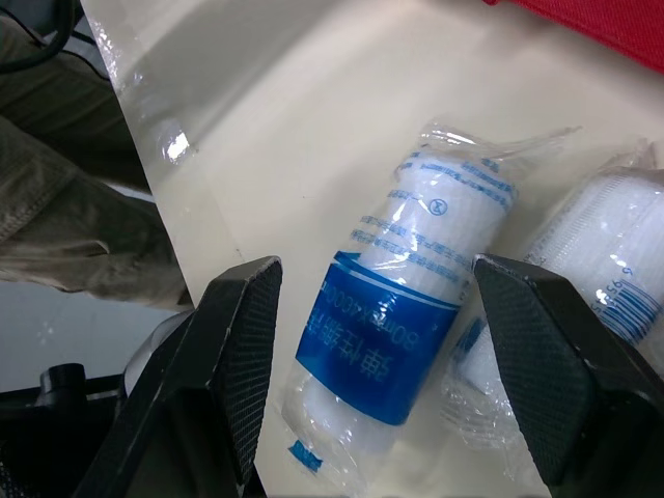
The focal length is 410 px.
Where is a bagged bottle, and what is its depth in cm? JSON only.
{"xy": [392, 293], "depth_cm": 10.5}
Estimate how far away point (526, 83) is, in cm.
13.0
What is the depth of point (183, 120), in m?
0.207
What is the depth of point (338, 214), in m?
0.149
